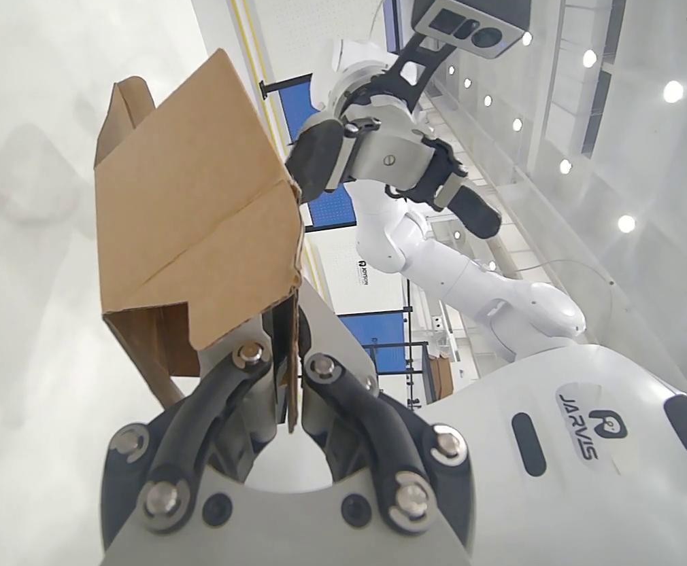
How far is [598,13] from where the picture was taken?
3807 mm

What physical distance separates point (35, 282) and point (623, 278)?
17.952 ft

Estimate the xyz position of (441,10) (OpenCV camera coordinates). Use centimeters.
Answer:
(5.9, -16.1, 19.4)

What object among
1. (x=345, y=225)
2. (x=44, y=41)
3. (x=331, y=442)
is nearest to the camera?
(x=331, y=442)

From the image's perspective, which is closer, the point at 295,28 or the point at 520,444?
the point at 520,444

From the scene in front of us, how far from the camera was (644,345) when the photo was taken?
13.410ft

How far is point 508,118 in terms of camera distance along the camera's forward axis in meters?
5.897

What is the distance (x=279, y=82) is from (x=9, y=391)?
3.041 metres

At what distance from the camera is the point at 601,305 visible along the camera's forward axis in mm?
4652

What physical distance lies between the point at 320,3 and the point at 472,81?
202.65 inches

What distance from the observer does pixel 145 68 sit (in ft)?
1.138

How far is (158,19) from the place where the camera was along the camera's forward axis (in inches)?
14.80

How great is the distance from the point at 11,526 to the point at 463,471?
0.282 m

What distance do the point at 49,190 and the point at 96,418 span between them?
0.195 metres

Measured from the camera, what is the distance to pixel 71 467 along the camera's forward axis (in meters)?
0.217

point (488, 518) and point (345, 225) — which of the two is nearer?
point (488, 518)

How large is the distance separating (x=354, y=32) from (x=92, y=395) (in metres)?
2.948

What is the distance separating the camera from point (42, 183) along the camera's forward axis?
0.212 meters

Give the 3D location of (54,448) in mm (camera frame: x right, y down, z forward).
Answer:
(-214, 125, 205)

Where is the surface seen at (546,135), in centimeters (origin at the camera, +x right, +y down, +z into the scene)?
(300.7, -219.2, 515.9)

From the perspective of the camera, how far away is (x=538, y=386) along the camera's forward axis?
0.419m

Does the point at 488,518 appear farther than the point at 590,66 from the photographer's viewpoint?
No

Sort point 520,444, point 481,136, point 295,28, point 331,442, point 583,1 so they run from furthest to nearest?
1. point 481,136
2. point 583,1
3. point 295,28
4. point 520,444
5. point 331,442
